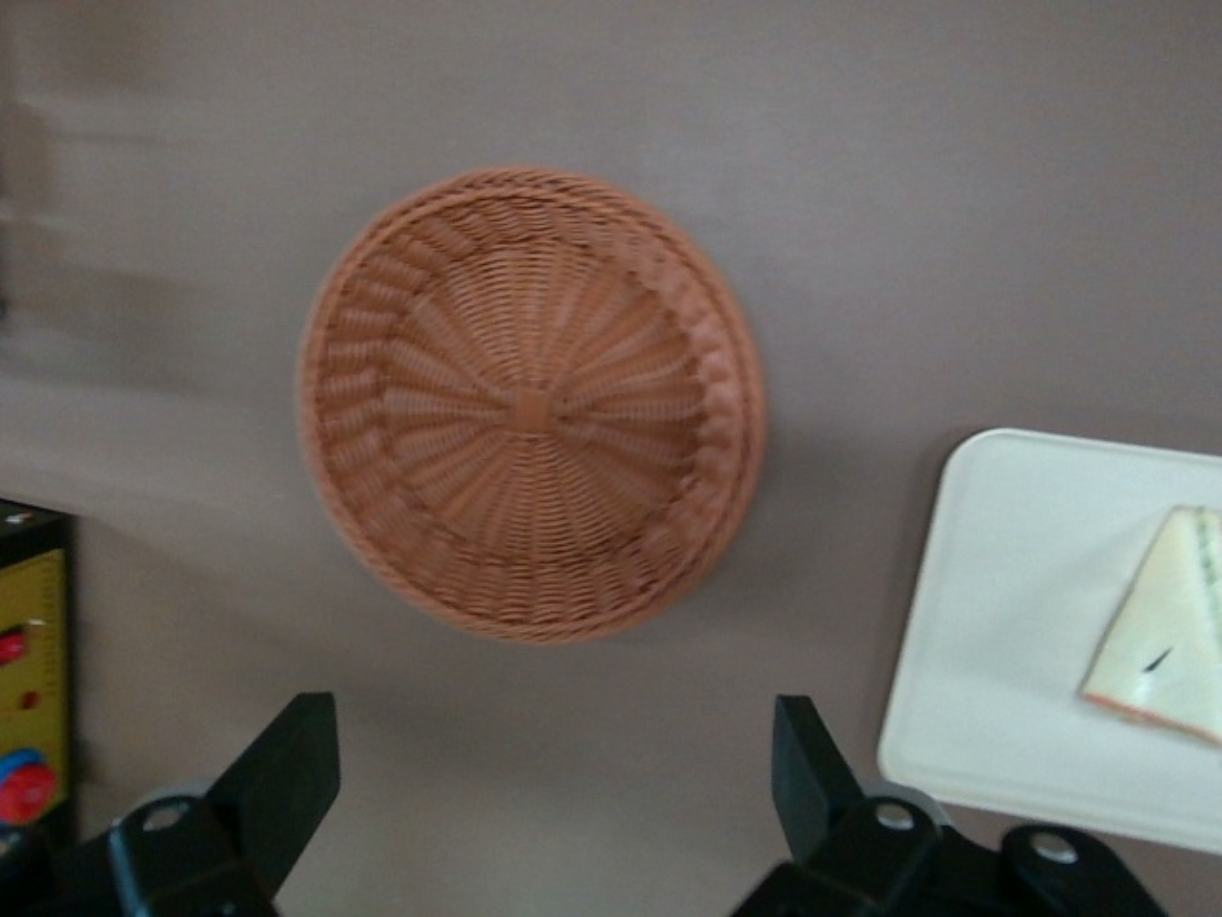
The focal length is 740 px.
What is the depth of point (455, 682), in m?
0.563
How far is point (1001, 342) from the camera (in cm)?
45.3
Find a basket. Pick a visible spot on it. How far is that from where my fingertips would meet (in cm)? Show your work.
Where the fingertips would meet: at (561, 705), depth ~ 16.3 cm
Basket: at (531, 392), depth ~ 49.3 cm
Ahead = object depth - fingertip depth = 49.3 - 16.3 = 33.0 cm
Right of the fingertips ~ -4.4 cm
Down from the fingertips ~ -10.3 cm
Total distance = sqrt(ahead**2 + right**2 + down**2) = sqrt(33.0**2 + (-4.4)**2 + (-10.3)**2) = 34.8 cm
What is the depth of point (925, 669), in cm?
50.2
